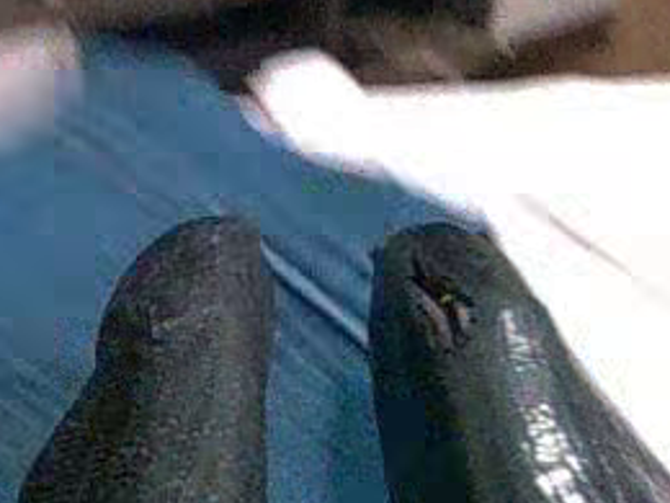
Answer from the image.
Input: Distance between pixel (653,246) and pixel (426,297) please
Options: 0.117 m | 0.378 m | 0.678 m | 0.210 m
Output: 0.378 m
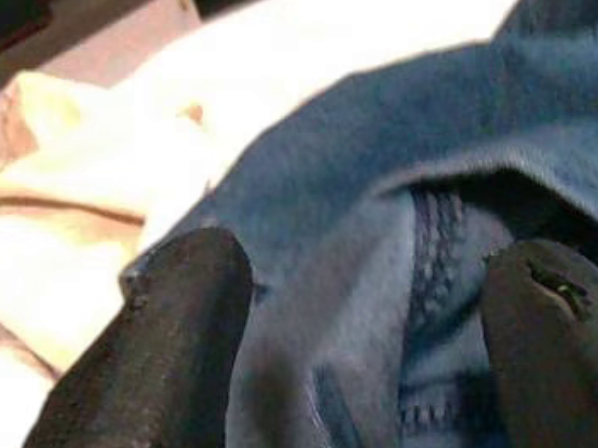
Input: Distance between pixel (116,414) and pixel (442,60) please
Options: 0.140 m | 0.290 m
Output: 0.140 m
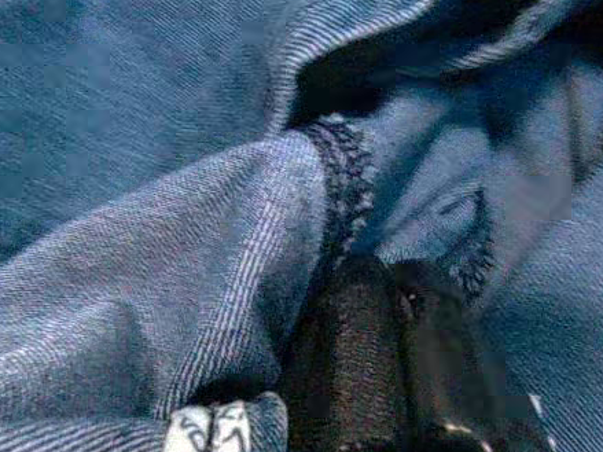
Input: Distance between pixel (114,258) and pixel (475,415) please
Options: 0.052 m | 0.025 m
Output: 0.052 m
